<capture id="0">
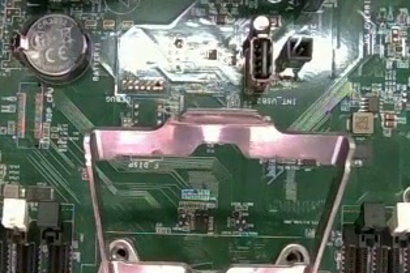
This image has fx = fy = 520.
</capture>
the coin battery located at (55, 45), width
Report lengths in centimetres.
2.4
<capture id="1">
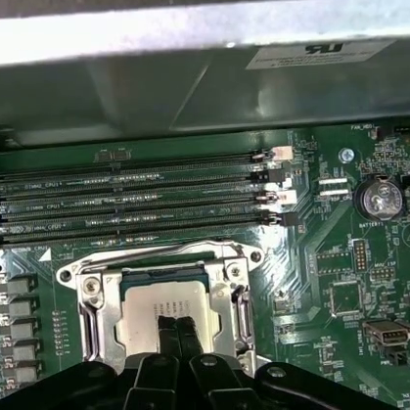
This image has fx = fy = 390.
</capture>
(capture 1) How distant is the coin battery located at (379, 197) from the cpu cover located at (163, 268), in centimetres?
11.1
